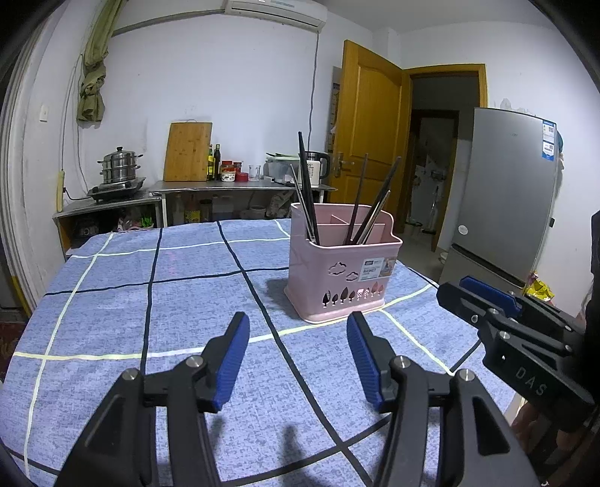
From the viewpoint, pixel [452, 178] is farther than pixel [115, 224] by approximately four feet.
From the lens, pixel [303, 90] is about five feet away.
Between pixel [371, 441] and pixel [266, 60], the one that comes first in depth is pixel [371, 441].
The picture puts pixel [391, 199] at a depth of six feet.
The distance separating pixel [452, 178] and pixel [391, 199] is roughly four feet.
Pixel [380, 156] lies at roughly six feet from the camera.
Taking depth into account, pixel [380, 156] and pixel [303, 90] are three feet apart.
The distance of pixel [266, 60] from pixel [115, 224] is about five feet.
